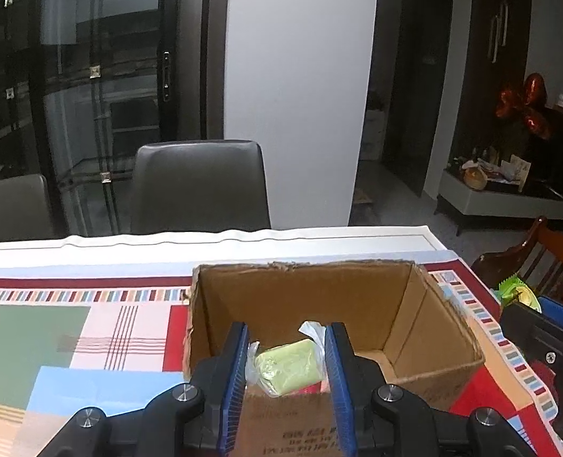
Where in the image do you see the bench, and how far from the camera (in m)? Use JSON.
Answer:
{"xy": [238, 240], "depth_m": 0.627}

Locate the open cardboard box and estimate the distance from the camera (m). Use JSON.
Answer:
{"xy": [372, 304], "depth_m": 0.346}

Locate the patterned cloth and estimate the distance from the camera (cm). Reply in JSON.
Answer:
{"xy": [41, 356], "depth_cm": 33.6}

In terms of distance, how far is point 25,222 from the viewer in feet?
2.08

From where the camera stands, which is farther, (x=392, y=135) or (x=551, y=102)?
(x=392, y=135)

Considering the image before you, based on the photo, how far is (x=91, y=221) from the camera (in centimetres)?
149.5

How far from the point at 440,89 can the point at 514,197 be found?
1.05m

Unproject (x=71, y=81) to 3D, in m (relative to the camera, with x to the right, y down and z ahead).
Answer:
(-0.926, -0.665, 1.128)

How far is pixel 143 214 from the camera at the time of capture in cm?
84.8

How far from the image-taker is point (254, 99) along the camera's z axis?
47.91 inches

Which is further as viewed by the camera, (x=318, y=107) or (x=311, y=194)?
(x=311, y=194)

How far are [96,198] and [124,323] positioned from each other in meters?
1.27

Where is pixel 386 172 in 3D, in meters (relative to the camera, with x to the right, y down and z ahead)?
(1.082, -0.595, 3.256)

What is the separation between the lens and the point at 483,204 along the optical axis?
201.5cm

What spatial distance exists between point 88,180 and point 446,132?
2473 millimetres

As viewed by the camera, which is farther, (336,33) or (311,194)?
(311,194)

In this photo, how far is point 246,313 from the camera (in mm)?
329

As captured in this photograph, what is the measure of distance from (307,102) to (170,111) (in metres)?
0.57

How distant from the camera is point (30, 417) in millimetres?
254

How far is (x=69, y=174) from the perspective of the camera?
134.7 centimetres

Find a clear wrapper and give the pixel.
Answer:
[288, 366]
